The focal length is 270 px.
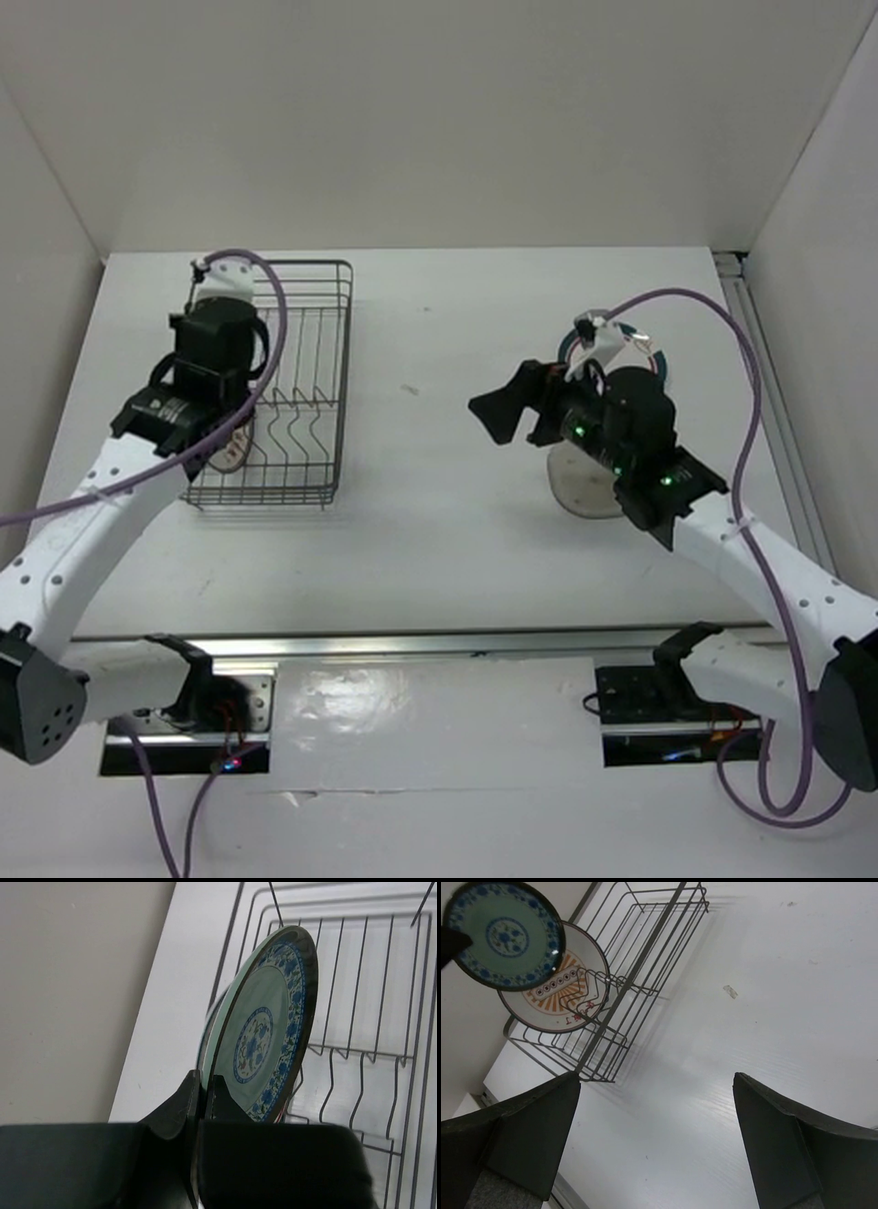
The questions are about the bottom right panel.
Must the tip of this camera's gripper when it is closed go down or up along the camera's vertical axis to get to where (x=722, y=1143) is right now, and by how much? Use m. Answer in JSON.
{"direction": "down", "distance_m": 0.102}

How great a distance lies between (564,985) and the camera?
0.478 m

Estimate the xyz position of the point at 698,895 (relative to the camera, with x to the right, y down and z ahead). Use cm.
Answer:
(6.5, -29.8, 53.3)

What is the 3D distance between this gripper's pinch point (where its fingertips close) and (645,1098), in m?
0.268

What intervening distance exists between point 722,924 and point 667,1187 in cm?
42.4

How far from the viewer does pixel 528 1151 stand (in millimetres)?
95

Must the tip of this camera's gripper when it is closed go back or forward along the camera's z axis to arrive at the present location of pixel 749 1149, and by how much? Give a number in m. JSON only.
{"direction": "back", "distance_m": 0.028}

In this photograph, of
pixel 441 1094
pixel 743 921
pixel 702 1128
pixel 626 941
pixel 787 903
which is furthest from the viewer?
pixel 441 1094

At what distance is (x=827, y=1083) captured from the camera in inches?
11.51

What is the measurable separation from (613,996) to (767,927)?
305 mm

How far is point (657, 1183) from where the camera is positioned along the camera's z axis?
346 mm

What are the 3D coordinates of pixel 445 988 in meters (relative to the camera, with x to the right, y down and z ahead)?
(-0.496, -0.124, 0.597)

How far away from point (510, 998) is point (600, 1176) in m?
0.328

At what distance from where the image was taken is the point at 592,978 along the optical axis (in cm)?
50.4

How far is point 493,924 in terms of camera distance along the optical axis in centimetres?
35.3

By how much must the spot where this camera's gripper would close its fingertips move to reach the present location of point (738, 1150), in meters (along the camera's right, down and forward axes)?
(0.091, 0.107, 0.163)

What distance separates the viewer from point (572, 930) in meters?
0.465

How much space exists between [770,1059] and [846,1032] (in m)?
0.088

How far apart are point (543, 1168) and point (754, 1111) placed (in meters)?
0.090

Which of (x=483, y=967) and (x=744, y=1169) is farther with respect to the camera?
(x=483, y=967)

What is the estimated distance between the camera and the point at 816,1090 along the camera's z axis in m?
0.295

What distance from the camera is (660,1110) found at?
0.387 m

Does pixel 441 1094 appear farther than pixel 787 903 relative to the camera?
Yes

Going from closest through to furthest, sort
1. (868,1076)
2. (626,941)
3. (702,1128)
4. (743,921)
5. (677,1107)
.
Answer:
(868,1076), (702,1128), (677,1107), (743,921), (626,941)

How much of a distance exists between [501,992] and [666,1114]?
1.130 feet

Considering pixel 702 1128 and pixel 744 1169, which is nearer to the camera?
pixel 744 1169

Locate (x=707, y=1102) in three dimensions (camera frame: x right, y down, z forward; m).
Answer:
(0.056, 0.079, 0.355)
